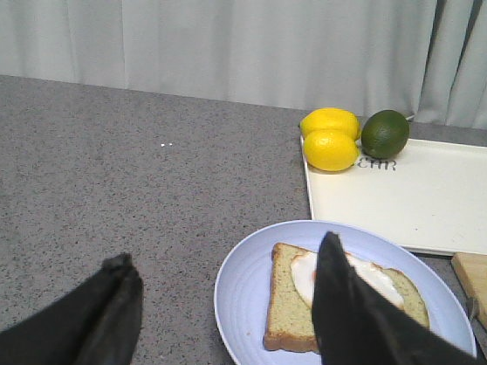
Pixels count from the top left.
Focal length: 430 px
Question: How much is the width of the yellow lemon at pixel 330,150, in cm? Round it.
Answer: Approximately 8 cm.

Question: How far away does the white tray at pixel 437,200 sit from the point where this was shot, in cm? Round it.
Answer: I'd estimate 58 cm.

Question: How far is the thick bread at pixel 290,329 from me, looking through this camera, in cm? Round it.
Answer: Its depth is about 36 cm.

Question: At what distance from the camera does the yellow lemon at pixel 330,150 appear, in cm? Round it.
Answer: 58 cm.

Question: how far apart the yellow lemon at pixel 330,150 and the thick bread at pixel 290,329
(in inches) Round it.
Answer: ~11 in

